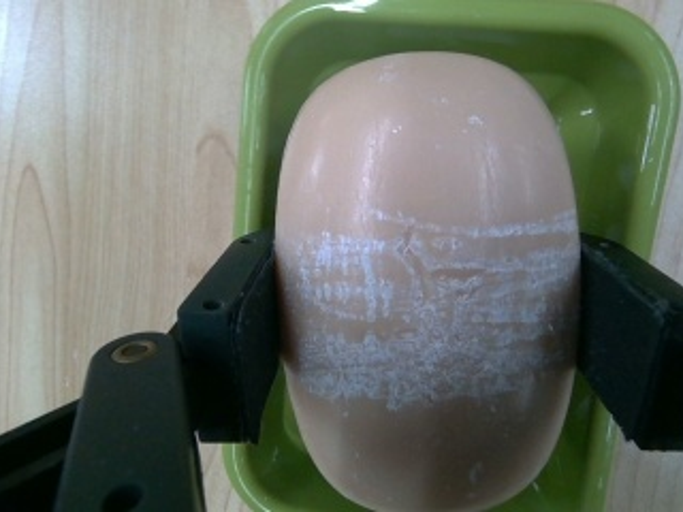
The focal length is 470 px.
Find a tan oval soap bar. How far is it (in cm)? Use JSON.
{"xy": [427, 240], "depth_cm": 6.7}
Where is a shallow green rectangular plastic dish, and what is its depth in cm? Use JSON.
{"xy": [581, 48], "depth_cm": 9.4}
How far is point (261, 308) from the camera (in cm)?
7.5
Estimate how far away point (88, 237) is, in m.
0.151
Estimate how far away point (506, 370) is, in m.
0.071
